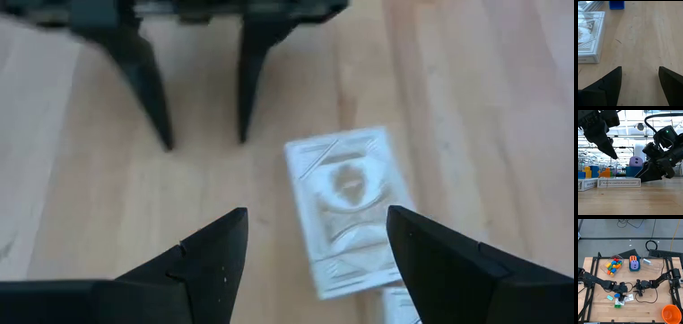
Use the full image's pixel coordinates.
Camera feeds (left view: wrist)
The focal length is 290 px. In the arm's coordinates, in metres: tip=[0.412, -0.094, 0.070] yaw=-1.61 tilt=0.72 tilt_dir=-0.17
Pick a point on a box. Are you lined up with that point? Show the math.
Box: pixel (351, 209)
Spot straight below the gripper: (292, 239)
Offset right in the image: about 0.032 m
Offset up in the image: about 0.014 m
Image right, in the arm's axes = (cos(yaw), sin(yaw)) = (cos(-1.61), sin(-1.61)) = (-0.039, -0.999)
Image up, in the arm's axes = (-sin(yaw), cos(yaw)) = (0.999, -0.039)
Move = offset right * image right + offset up * image up = 0.032 * (-0.039, -0.999) + 0.014 * (0.999, -0.039) = (0.013, -0.033) m
New position = tip + move = (0.412, -0.094) + (0.013, -0.033) = (0.425, -0.127) m
Length of the move = sqrt(0.013^2 + (-0.033)^2) = 0.035 m
Lined up (within 0.02 m)? 0.035 >= 0.02, so no
